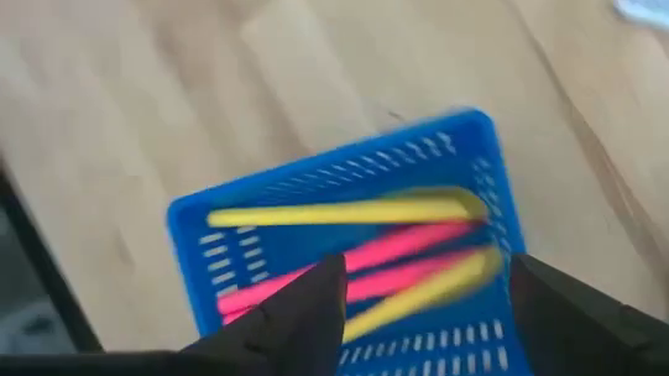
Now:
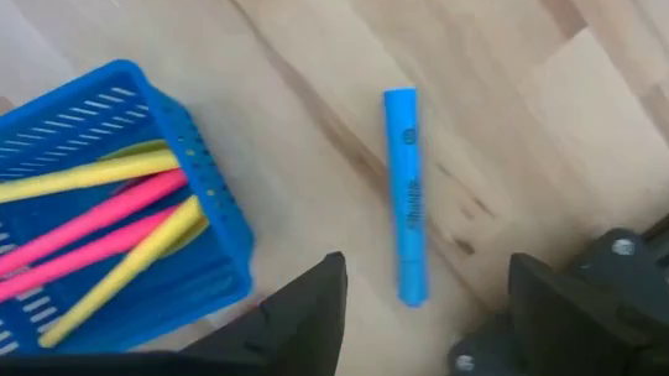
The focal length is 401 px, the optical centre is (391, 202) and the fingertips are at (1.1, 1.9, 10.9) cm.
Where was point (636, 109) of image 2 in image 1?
out of view
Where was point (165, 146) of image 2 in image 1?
[456, 194]
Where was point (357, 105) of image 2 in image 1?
[659, 183]
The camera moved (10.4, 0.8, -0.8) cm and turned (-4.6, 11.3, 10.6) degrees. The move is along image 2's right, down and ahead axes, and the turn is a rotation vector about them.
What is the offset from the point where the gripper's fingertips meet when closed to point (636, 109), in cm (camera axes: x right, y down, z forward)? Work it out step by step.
Match in image 1: out of view, so can't triangulate
Depth by eye ≈ 22.0 cm
Right of the camera ≈ 13.6 cm
Down from the camera ≈ -5.2 cm
From the fingertips = (right, down, depth) − fingertips = (13.6, -5.2, 22.0) − (1.1, 1.9, 10.9) = (12.5, -7.1, 11.1) cm
Between the fingers? no
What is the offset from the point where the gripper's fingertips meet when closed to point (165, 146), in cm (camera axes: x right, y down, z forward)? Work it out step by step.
Match in image 1: (456, 194)
Lens distortion: small
With the camera's turn undone = (456, 194) rotated by (4.6, -11.3, -10.6) degrees = (371, 158)
Shift in x = 371 − 165 = 206 px
Pixels from centre = 371 − 391 = -20 px
Depth = (focal length × move right − pixels from centre × move ahead) ÷ shift = (401 × 10.4 − (-20) × (-0.8)) ÷ 206 = (4170.4 − 16) ÷ 206 = 4154.4 ÷ 206 = 20.2 cm
Right of the camera ≈ -11.6 cm
Down from the camera ≈ -2.9 cm
From the fingertips = (right, down, depth) − fingertips = (-11.6, -2.9, 20.2) − (1.1, 1.9, 10.9) = (-12.7, -4.8, 9.3) cm
Between the fingers? no
